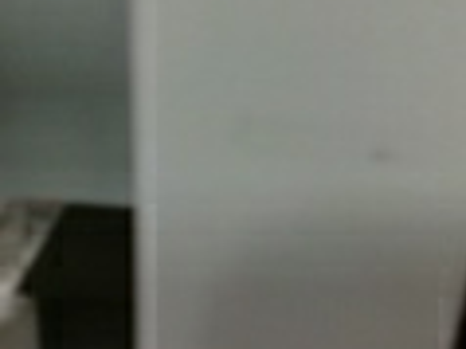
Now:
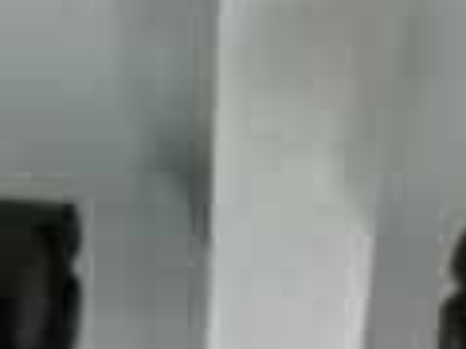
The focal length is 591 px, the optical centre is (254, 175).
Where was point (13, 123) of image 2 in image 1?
out of view
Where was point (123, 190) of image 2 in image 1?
out of view
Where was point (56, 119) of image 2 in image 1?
out of view
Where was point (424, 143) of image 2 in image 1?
out of view
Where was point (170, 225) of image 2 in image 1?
out of view
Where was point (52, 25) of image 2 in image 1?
out of view
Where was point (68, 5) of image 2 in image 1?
out of view
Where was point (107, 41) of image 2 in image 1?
out of view
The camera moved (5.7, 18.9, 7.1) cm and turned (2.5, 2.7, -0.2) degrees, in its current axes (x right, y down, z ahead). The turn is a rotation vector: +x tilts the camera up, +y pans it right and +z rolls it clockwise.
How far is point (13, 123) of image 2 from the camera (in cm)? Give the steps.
Match in image 1: out of view, so can't triangulate
Depth by eye ≈ 10.7 cm
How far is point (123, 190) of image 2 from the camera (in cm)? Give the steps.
Match in image 1: out of view, so can't triangulate
Depth by eye ≈ 11.2 cm
